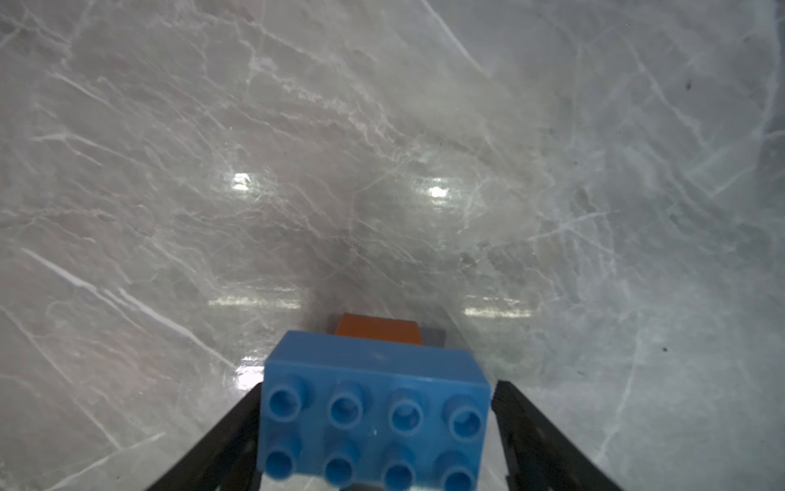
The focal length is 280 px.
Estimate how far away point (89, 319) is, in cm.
11.4
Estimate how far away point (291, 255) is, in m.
0.112
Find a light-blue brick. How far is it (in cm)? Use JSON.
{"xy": [373, 425], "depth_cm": 7.6}
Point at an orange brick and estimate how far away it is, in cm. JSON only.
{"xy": [377, 330], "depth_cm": 10.5}
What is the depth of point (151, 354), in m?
0.115
